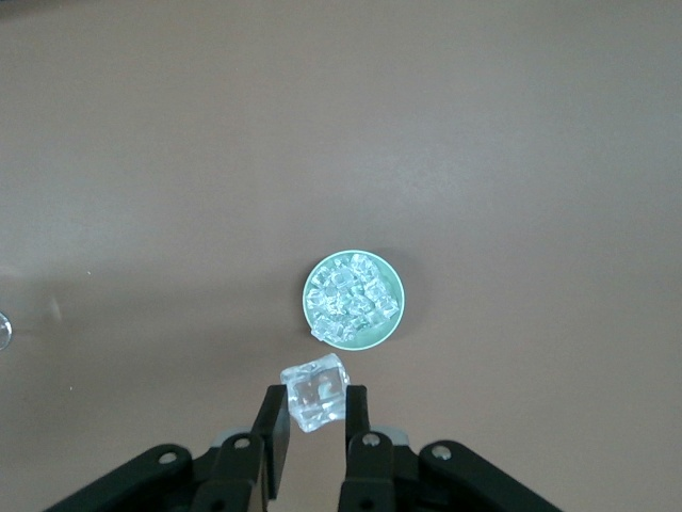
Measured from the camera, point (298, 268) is 596 mm away.
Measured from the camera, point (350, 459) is 110 mm away.
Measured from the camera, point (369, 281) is 564 mm away.
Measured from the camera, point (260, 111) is 577 mm away.
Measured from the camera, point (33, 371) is 622 mm away.
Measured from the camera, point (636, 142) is 567 mm away.
